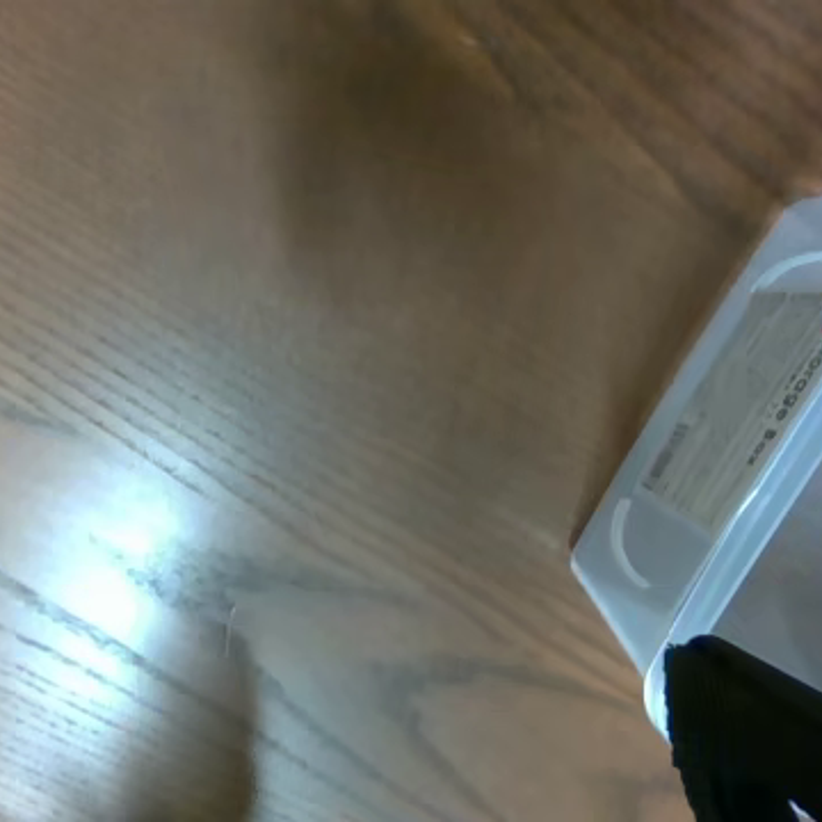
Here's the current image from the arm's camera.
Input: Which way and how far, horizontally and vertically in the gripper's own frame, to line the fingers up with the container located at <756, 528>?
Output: right by 11.4 centimeters and down by 3.7 centimeters
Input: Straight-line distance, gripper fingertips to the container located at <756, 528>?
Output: 14.7 centimeters
